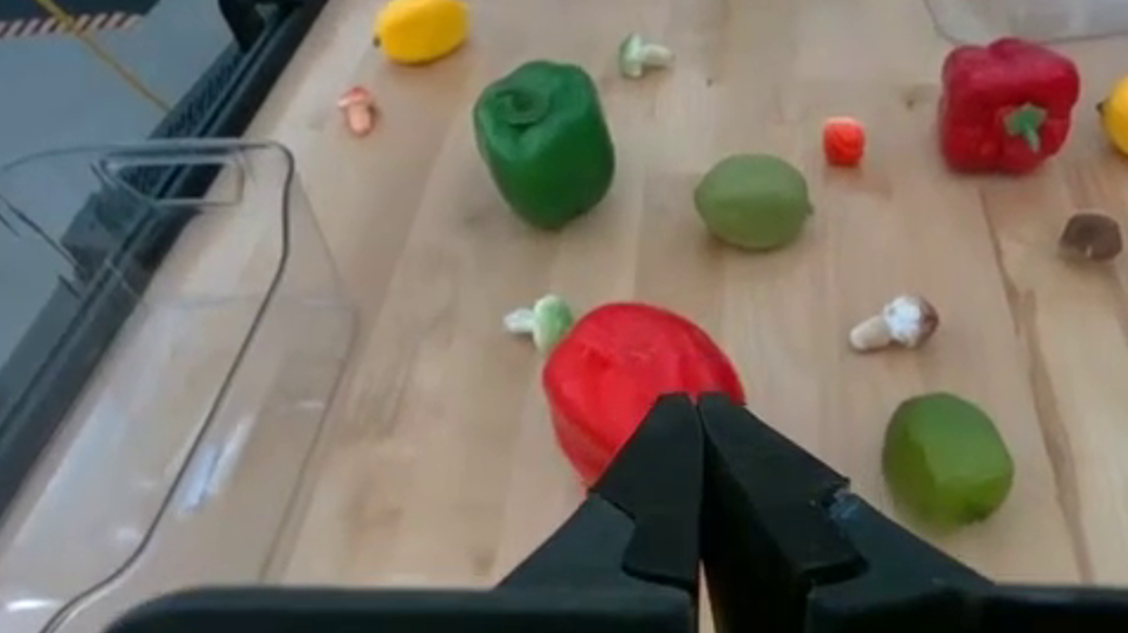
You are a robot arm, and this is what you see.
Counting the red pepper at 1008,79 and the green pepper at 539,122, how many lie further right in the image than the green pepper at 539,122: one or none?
one
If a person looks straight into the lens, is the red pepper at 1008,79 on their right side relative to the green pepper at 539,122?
no
